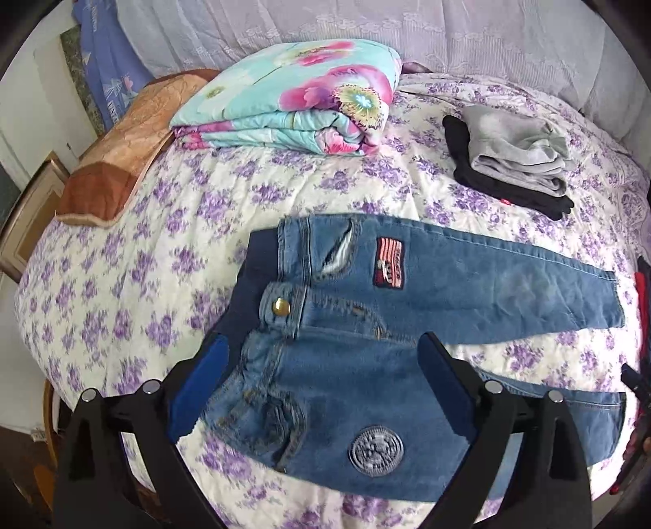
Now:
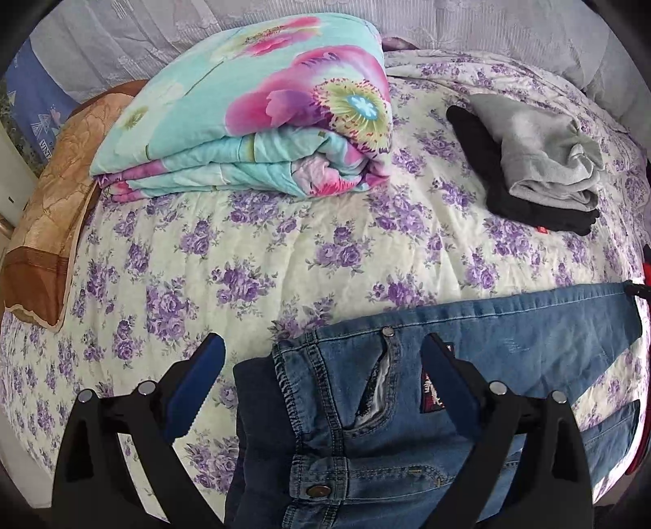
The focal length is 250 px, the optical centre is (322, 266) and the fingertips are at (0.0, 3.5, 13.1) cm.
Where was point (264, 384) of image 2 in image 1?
[268, 238]
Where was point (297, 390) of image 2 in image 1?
[288, 240]
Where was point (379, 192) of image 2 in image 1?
[370, 157]
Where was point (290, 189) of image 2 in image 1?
[312, 146]
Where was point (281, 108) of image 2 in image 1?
[313, 96]
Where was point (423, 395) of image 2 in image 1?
[376, 270]
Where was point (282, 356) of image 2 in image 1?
[284, 222]
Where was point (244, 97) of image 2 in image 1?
[292, 89]
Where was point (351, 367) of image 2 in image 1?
[326, 235]
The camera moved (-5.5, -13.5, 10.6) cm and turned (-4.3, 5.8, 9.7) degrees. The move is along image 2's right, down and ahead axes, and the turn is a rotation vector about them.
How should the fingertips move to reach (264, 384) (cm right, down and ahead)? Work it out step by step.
Same point in image 1: (268, 238)
Lens distortion: too large to triangulate
Estimated depth ≈ 17.7 cm
Right of the camera ≈ -4.6 cm
Down from the camera ≈ 9.2 cm
From the fingertips = (right, down, depth) - fingertips = (-4.6, 9.2, 17.7) - (0.0, 3.5, 13.1) = (-4.6, 5.7, 4.6) cm
If I closed now, would that point be between the fingertips? no
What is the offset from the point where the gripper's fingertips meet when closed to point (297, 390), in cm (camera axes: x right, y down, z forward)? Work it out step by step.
Same point in image 1: (288, 240)
Lens distortion: too large to triangulate
Estimated depth ≈ 17.3 cm
Right of the camera ≈ -1.9 cm
Down from the camera ≈ 9.4 cm
From the fingertips = (right, down, depth) - fingertips = (-1.9, 9.4, 17.3) - (0.0, 3.5, 13.1) = (-1.9, 5.9, 4.2) cm
If I closed now, would that point be between the fingertips? no
